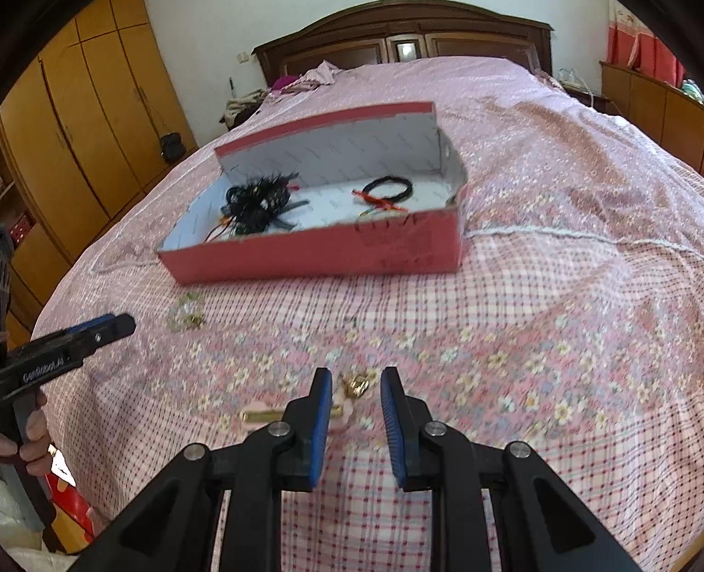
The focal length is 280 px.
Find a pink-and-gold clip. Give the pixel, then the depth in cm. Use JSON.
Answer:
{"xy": [261, 415], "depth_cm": 13.7}

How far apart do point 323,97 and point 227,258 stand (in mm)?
1148

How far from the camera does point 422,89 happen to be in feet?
2.455

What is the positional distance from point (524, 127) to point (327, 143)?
346 mm

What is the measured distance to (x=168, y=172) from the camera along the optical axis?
1.793 m

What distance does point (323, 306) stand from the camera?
7.45 inches

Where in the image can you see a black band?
(390,187)

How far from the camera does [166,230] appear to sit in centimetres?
36.2

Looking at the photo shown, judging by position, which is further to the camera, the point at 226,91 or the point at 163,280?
the point at 226,91

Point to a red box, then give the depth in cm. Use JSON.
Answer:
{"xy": [316, 256], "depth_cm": 18.9}

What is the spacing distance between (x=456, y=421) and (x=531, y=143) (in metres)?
0.378

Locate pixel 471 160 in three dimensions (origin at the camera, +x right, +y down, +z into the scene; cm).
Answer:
(13.9, -15.0, 29.0)

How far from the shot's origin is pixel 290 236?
177 mm

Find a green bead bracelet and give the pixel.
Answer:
[185, 312]

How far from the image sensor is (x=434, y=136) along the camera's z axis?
0.821 ft

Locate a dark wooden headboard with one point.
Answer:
[399,44]

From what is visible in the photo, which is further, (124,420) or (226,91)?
(226,91)

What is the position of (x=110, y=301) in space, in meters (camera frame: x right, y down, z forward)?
(-0.316, 0.013, 0.270)

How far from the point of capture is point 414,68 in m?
1.118

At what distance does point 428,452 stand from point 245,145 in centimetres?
34.6

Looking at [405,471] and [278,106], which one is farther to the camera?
[278,106]

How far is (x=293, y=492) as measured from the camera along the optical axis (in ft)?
0.328
